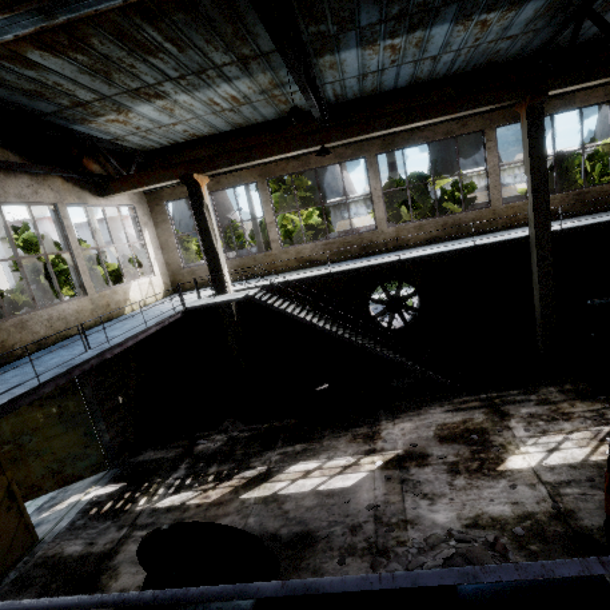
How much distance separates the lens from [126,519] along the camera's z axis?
980 cm

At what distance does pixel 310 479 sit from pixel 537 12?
12.8 meters

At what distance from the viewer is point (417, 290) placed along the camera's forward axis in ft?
53.1

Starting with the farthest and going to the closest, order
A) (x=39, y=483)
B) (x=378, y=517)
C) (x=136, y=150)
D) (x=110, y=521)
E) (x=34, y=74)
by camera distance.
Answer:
(x=136, y=150) → (x=39, y=483) → (x=110, y=521) → (x=34, y=74) → (x=378, y=517)

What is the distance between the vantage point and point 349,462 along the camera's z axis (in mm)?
10122

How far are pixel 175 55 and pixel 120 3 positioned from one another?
7.19 ft

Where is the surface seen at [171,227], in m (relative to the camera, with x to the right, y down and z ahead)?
(-5.18, -2.97, 17.18)

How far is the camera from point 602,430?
9177 mm

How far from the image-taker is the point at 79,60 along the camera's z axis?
902 cm

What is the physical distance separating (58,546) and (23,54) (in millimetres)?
10010

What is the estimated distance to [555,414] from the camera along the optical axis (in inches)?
402

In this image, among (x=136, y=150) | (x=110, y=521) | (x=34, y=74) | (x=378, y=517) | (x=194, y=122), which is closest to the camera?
(x=378, y=517)

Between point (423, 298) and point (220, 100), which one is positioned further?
point (423, 298)

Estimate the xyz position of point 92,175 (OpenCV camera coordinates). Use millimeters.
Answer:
(-6266, -3792, 13218)

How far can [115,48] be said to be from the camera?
8817mm

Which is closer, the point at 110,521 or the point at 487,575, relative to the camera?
the point at 487,575

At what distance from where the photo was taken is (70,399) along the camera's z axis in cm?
1190

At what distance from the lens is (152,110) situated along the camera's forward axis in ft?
41.2

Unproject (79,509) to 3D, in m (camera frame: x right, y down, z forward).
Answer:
(-5.68, 5.19, 10.70)

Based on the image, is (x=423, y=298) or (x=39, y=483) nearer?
(x=39, y=483)

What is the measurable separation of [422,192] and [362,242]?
14.4 m

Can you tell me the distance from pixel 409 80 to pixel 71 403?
47.1 ft

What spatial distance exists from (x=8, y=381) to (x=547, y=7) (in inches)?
574
